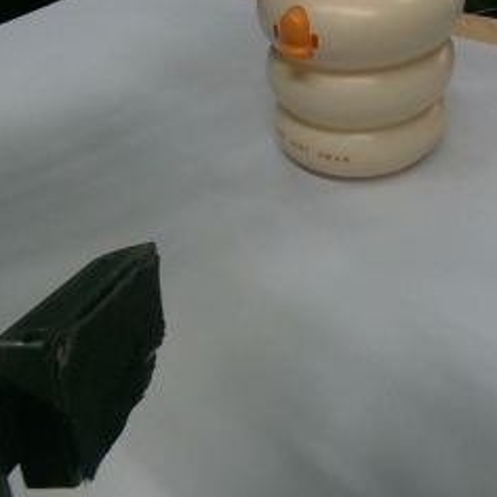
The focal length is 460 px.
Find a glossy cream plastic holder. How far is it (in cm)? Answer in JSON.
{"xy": [361, 55], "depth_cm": 20.6}
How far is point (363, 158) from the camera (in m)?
0.24
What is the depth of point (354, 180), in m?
0.26
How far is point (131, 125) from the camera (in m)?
0.32
